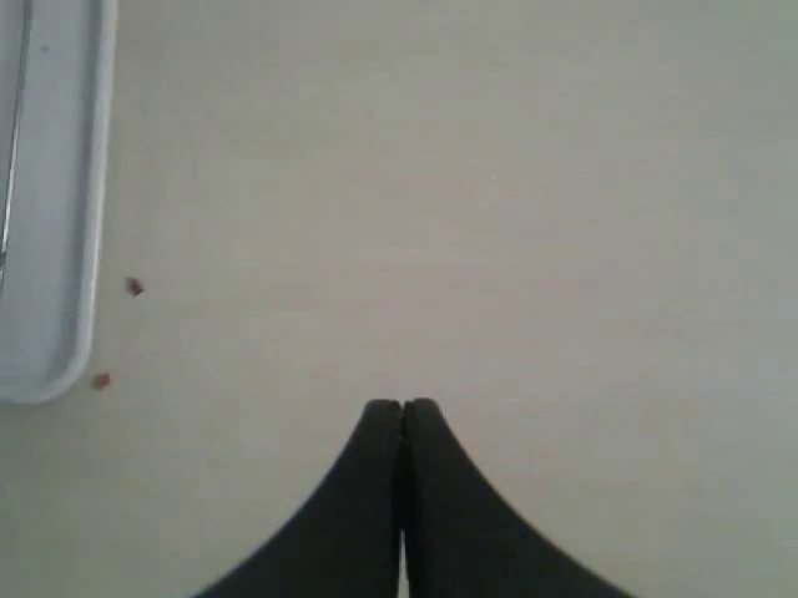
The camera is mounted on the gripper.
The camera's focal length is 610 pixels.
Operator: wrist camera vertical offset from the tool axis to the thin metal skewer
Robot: 3.4 in up.
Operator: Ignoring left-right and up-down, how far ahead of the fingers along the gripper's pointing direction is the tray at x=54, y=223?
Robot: 7.5 in.
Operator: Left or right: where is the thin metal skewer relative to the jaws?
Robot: Left.
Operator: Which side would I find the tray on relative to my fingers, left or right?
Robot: Left.
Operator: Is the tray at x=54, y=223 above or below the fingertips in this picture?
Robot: Above.
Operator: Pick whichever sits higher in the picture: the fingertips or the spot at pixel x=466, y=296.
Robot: The spot at pixel x=466, y=296.
